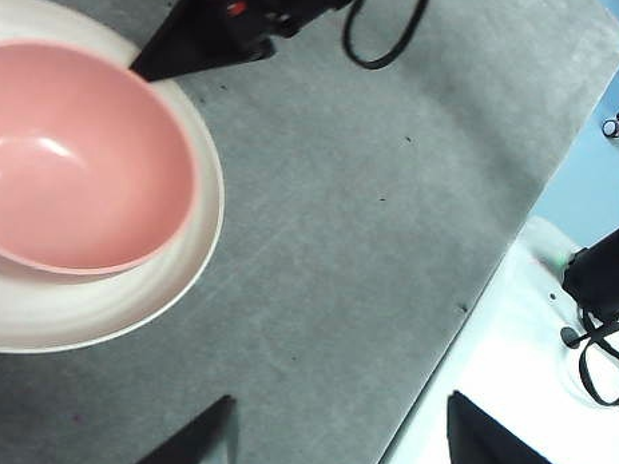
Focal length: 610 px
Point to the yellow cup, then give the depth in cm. No yellow cup in view.
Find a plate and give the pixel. x=68, y=325
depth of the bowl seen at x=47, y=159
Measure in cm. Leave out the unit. 35.2
